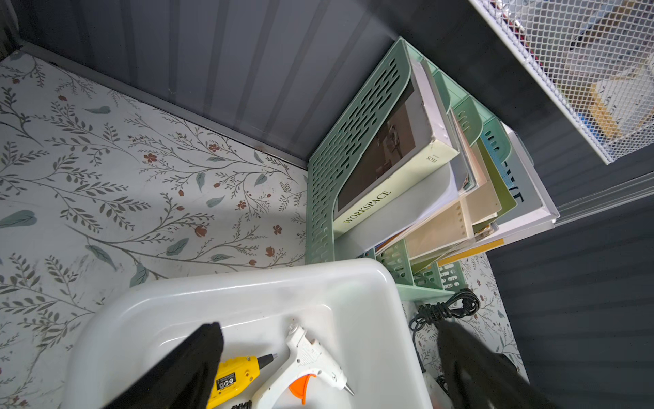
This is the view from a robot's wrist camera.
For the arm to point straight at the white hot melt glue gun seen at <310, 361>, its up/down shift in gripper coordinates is 23cm down.
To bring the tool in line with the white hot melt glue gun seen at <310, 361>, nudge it left.
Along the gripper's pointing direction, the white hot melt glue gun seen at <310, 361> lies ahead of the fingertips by 13cm.
